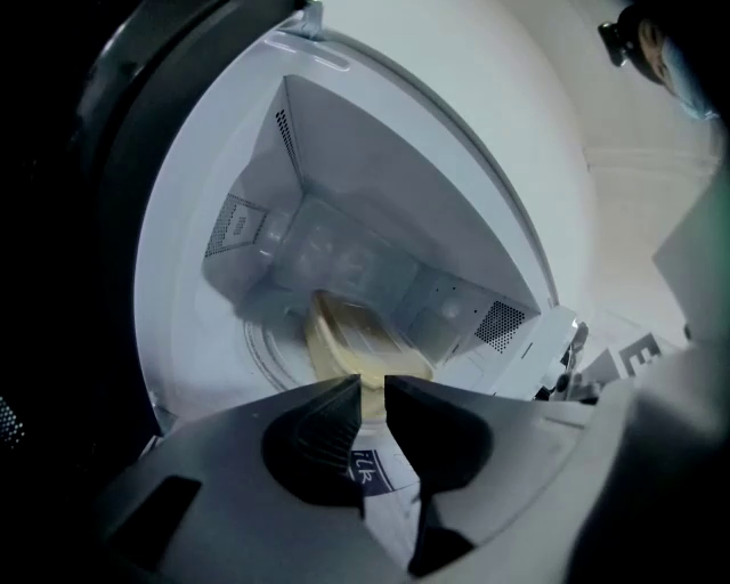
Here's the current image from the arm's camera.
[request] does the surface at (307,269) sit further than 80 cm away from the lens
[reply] No.
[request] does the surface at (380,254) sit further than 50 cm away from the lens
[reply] No.
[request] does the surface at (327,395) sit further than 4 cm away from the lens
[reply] Yes.
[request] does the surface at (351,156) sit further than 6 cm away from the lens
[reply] Yes.
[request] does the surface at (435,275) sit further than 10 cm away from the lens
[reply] Yes.
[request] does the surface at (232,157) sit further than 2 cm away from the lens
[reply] Yes.
